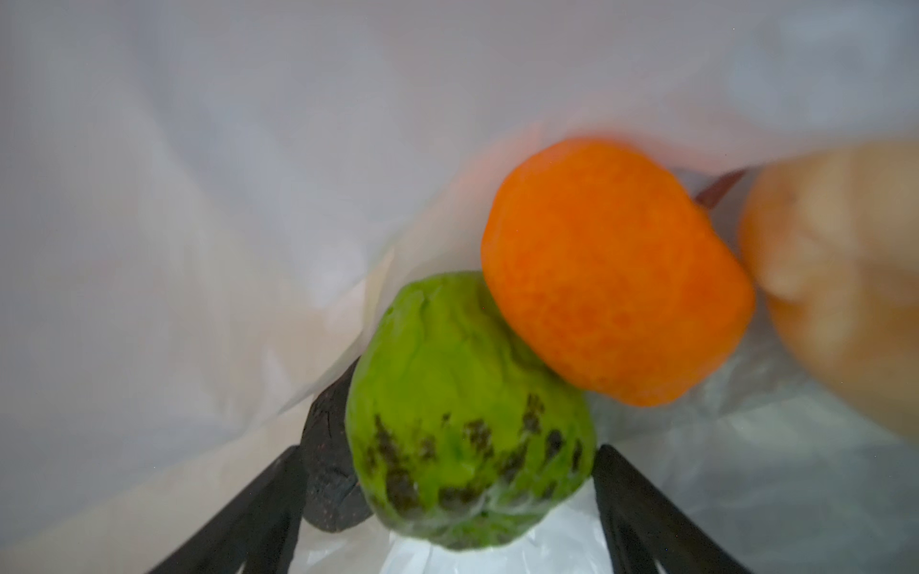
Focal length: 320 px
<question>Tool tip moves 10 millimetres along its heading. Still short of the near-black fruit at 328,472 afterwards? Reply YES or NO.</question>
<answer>YES.</answer>
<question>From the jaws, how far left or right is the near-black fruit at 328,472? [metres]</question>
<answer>0.052 metres left.</answer>
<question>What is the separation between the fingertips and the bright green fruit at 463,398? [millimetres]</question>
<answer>~41 millimetres.</answer>
